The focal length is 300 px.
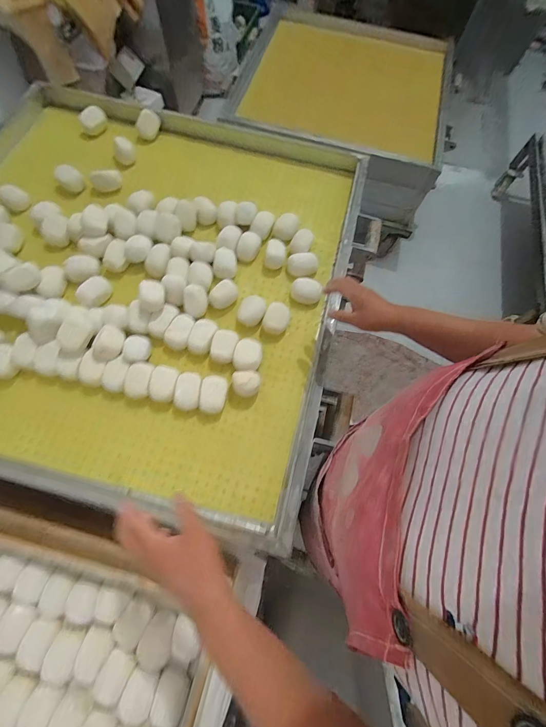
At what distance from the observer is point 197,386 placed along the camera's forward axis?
0.604 meters

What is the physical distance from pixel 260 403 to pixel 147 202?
0.616m

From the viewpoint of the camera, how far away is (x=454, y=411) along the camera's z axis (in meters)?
0.261

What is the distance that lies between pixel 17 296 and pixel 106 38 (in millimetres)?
1705

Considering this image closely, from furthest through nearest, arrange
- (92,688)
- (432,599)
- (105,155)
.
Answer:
(105,155) > (92,688) > (432,599)

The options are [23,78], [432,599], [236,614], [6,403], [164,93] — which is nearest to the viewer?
[432,599]

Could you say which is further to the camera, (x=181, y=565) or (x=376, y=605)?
(x=181, y=565)

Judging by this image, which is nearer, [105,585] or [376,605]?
[376,605]

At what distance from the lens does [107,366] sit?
1.972 ft

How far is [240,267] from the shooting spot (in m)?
0.737

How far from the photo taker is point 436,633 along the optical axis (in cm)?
18.8

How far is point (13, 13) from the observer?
108.8 centimetres

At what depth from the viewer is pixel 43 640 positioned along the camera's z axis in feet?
1.667

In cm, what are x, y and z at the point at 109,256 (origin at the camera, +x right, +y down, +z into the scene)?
(-38.0, -24.8, 69.1)

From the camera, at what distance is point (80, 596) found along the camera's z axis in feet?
1.727

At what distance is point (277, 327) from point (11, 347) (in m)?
0.562

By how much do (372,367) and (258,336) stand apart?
1.023 m

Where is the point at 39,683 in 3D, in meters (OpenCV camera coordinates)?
(-0.385, 0.528, 0.491)

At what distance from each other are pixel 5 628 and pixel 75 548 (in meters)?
0.164

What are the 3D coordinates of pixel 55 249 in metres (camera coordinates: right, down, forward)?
(-0.534, -0.280, 0.730)

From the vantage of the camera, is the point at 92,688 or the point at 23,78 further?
the point at 23,78

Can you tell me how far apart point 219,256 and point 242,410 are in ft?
1.233

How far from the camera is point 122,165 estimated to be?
813mm
